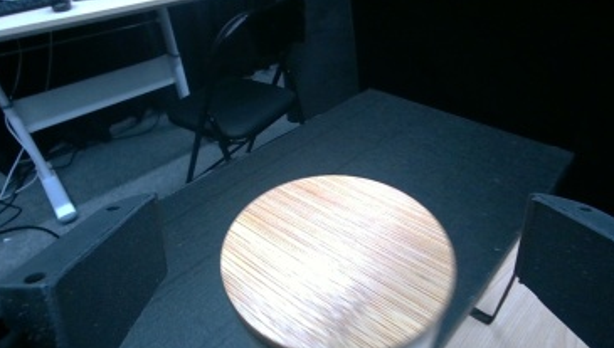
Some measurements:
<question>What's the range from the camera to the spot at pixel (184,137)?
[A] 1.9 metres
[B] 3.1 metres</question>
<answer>A</answer>
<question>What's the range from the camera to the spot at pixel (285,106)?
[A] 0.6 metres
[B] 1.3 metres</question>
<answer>B</answer>
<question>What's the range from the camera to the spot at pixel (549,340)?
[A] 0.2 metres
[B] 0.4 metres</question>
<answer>B</answer>
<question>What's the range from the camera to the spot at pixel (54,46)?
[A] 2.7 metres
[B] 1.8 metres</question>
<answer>B</answer>
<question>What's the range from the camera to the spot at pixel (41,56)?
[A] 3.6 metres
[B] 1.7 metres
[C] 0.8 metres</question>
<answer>B</answer>
